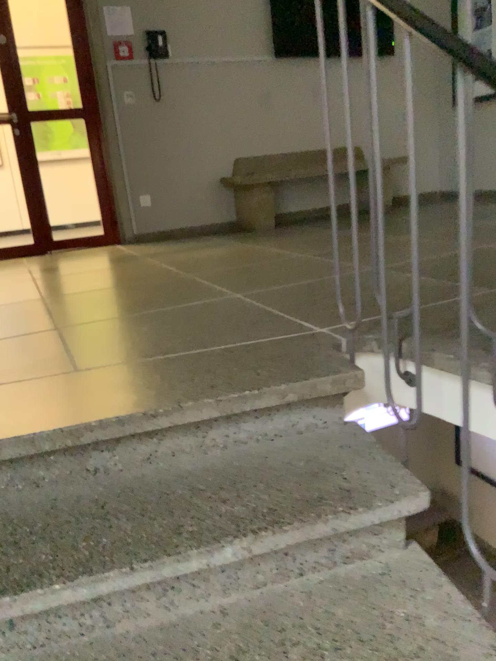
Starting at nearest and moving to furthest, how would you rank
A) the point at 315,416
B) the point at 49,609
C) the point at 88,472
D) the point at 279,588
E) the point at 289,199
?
1. the point at 49,609
2. the point at 279,588
3. the point at 88,472
4. the point at 315,416
5. the point at 289,199

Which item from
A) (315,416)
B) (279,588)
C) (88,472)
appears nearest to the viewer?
(279,588)

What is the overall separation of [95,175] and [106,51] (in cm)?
96

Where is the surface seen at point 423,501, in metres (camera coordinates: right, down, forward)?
(0.36, 0.36, 1.13)

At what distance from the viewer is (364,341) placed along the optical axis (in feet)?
5.40

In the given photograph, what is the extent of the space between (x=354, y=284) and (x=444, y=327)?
0.29m

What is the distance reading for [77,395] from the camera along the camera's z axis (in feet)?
4.52

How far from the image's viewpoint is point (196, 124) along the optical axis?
477cm

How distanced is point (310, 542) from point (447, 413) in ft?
1.45

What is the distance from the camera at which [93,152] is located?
4531 millimetres

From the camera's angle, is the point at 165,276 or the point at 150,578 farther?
the point at 165,276

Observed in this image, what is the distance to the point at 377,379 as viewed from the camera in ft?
5.45

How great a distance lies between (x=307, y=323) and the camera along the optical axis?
5.97 feet

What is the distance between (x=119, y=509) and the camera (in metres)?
1.15

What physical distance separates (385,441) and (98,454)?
689mm

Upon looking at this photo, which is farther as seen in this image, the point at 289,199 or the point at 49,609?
the point at 289,199

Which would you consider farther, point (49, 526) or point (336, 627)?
point (49, 526)

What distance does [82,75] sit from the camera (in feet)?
14.4

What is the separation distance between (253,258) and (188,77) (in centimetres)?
226

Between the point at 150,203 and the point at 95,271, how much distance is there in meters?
1.55

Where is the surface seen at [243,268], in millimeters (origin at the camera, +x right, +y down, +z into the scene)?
(-21, -286, 2893)

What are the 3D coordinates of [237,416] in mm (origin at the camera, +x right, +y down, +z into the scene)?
(-23, 227, 1357)

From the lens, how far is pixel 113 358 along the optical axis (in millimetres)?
1618
